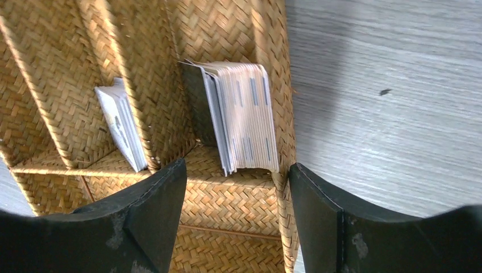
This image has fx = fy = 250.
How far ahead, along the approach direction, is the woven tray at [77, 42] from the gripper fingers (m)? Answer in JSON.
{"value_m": 0.100}

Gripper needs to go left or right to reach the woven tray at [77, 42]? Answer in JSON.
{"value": "left"}

